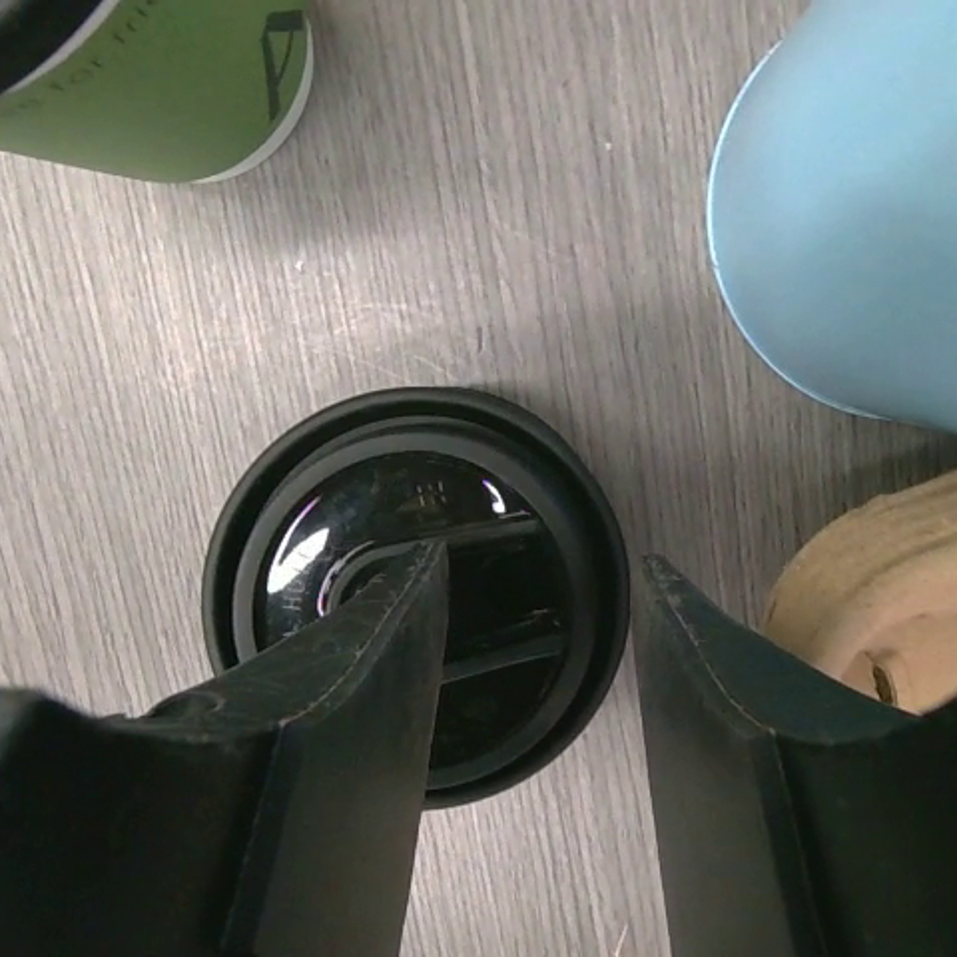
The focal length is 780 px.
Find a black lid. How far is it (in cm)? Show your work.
Position in the image: (389, 469)
Edge pixels: (257, 463), (605, 693)
Size in the image = √((605 − 257)² + (693 − 463)²) = 417 px
True size ≈ 8.7 cm
Depth = focal length × true size / size in the image = 780 × 8.7 / 417 = 16.3 cm
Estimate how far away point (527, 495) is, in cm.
15.4
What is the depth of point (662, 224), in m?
0.20
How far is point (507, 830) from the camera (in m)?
0.22
